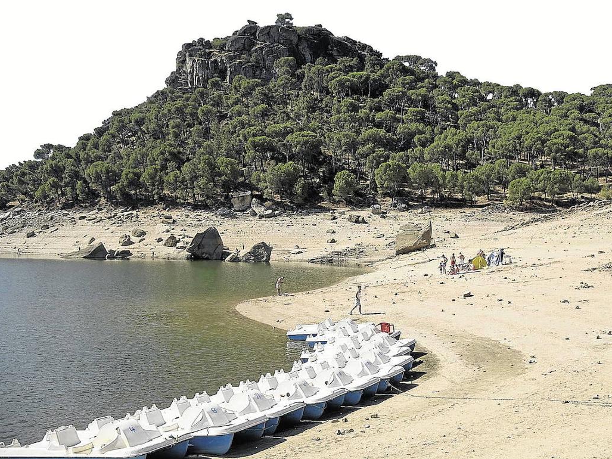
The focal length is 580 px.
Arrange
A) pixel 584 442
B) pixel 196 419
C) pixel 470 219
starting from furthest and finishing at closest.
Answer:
pixel 470 219 → pixel 196 419 → pixel 584 442

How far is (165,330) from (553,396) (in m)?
18.0

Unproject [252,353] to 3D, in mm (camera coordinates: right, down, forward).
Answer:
(-2015, 4665, 21816)

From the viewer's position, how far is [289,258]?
194ft

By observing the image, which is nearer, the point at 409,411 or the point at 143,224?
the point at 409,411

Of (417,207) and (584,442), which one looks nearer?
(584,442)

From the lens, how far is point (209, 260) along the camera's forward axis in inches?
2426

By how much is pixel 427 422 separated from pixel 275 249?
51.1 meters

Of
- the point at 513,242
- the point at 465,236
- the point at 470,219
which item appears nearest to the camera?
the point at 513,242

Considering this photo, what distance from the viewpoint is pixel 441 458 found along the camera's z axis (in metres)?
10.4

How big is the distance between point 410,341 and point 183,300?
1914 centimetres

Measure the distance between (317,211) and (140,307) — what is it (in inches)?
1898

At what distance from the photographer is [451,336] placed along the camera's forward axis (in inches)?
870

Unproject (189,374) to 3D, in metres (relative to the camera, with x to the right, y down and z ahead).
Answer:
(-3.87, 4.80, 19.30)

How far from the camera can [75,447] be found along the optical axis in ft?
39.0

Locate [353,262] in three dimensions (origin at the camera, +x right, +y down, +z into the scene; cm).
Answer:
(447, 314, 5435)

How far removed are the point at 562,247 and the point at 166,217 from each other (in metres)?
54.8

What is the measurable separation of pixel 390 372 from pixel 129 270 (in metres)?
41.3

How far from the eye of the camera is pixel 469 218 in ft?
225

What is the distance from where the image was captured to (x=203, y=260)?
6199 cm

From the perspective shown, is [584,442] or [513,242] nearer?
[584,442]

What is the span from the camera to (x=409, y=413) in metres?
14.1

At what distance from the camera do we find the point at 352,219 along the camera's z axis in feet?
230
